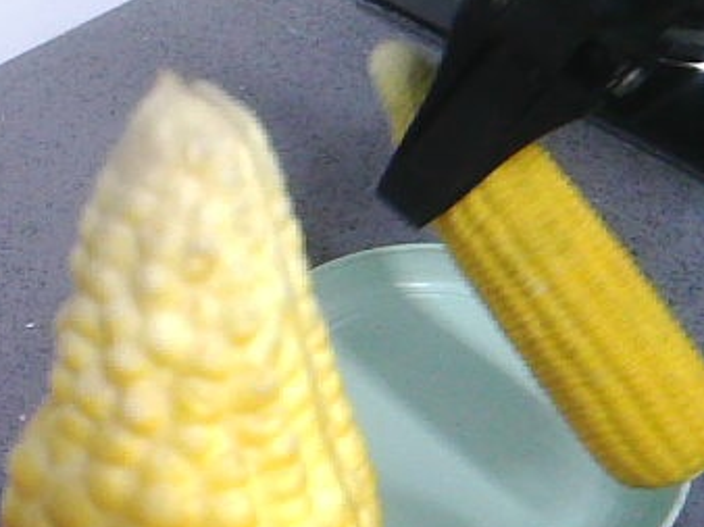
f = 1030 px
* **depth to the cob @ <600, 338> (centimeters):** 28.8
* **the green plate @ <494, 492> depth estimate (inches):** 16.9
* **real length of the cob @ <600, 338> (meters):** 0.103
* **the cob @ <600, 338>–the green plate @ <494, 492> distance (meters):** 0.154
